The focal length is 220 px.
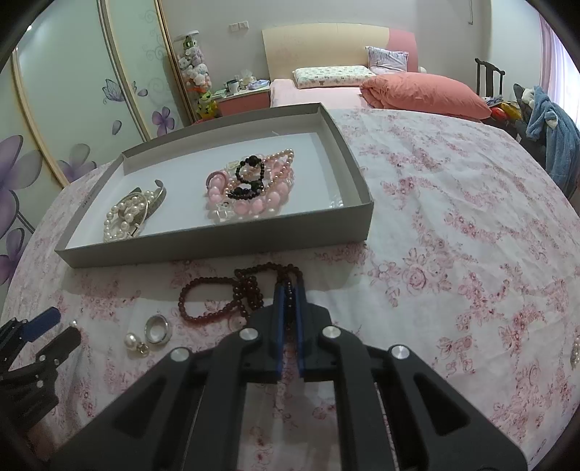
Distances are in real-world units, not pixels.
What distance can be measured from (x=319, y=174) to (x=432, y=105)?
1077mm

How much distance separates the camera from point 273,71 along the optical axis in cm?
162.4

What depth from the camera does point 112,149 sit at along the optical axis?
0.943 m

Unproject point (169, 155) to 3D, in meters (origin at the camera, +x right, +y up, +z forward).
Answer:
(-0.179, 0.120, 0.283)

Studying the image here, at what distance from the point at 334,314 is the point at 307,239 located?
5.0 cm

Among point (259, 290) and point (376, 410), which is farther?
point (259, 290)

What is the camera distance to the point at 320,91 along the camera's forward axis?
1324mm

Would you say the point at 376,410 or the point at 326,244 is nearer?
the point at 376,410

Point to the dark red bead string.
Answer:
(232, 293)

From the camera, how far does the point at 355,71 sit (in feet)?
4.559

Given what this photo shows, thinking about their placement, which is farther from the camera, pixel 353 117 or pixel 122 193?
pixel 353 117

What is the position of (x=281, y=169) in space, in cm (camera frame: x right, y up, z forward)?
(-0.6, 5.9, 18.8)

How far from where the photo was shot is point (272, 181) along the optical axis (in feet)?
0.607

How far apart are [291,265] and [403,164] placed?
0.162 meters

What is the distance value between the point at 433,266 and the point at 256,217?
5.37 inches

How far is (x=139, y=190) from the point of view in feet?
0.754

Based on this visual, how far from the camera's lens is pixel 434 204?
0.535ft

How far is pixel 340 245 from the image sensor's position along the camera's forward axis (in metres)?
0.150
